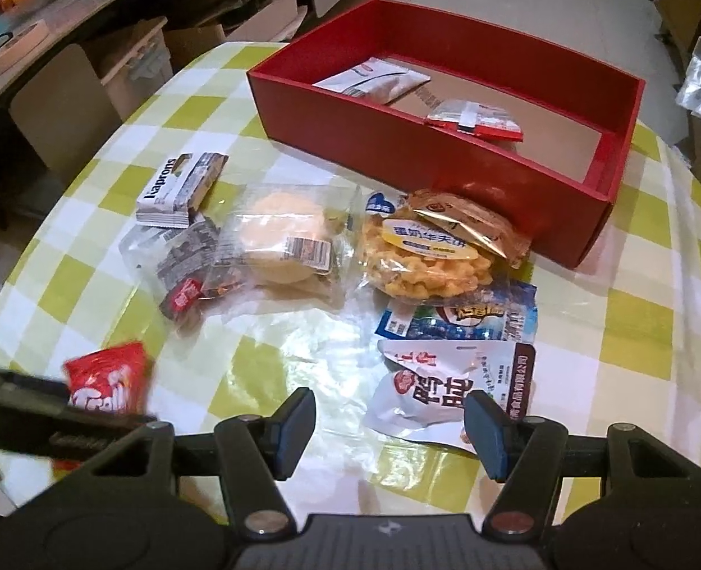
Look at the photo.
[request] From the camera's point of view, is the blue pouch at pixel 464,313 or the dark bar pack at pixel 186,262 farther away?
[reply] dark bar pack
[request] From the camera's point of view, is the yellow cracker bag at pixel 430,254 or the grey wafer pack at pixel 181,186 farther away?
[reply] grey wafer pack
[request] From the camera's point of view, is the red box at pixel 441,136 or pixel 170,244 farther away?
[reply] pixel 170,244
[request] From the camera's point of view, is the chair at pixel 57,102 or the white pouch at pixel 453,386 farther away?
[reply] chair
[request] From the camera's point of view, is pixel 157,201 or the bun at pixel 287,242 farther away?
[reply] pixel 157,201
